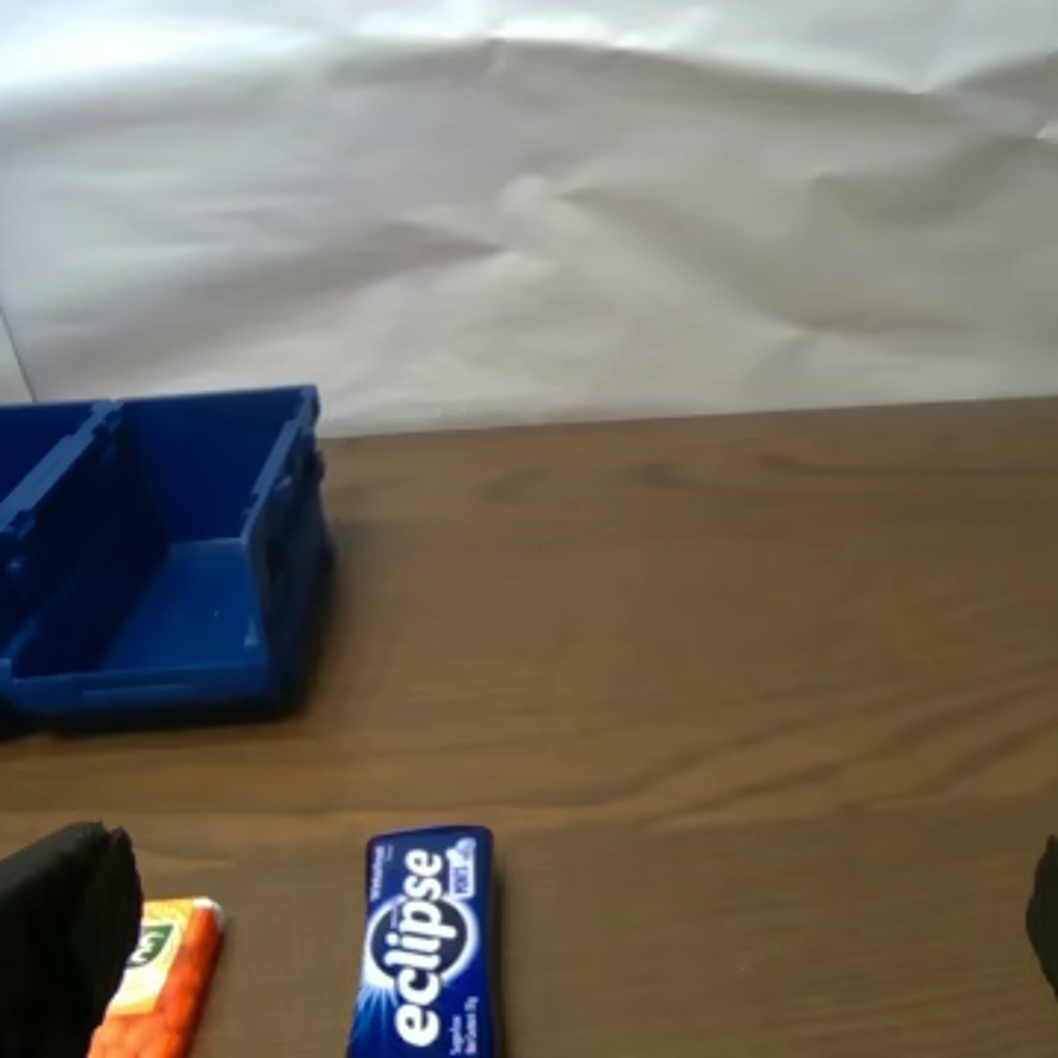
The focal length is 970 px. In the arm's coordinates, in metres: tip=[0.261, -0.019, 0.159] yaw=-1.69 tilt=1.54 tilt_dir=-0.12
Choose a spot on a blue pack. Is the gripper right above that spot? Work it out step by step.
Blue pack: at (427, 974)
Going straight down, the gripper lands: below the image
Offset right in the image ≈ -0.050 m
Offset up in the image ≈ 0.089 m
Image right, in the arm's axes = (cos(yaw), sin(yaw)) = (cos(-1.69), sin(-1.69)) = (-0.119, -0.993)
Image up, in the arm's axes = (-sin(yaw), cos(yaw)) = (0.993, -0.119)
Move = offset right × image right + offset up × image up = -0.050 × (-0.119, -0.993) + 0.089 × (0.993, -0.119) = (0.094, 0.039) m
New position = tip + move = (0.261, -0.019) + (0.094, 0.039) = (0.355, 0.020) m
Length of the move = √(0.094² + 0.039²) = 0.102 m
Lined up (within 0.02 m)? 0.102 ≥ 0.02, so no
